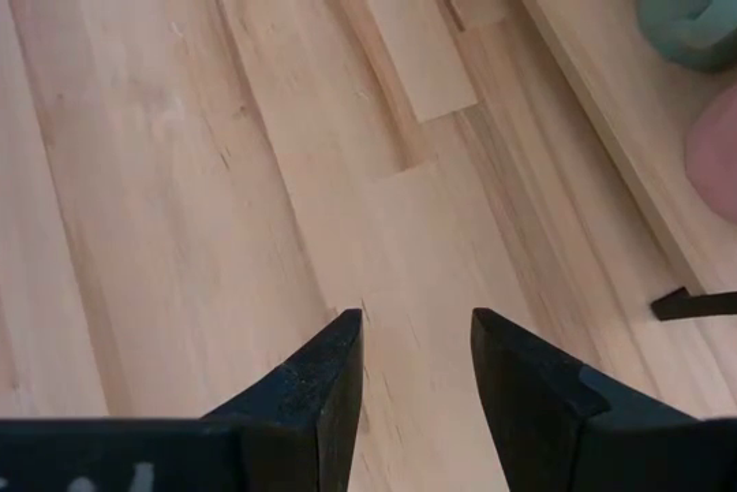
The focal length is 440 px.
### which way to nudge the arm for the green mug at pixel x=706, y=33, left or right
right

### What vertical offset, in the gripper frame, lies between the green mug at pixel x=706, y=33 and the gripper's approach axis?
up by 7.6cm

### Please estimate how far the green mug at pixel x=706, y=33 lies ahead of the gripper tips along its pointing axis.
roughly 11.5cm

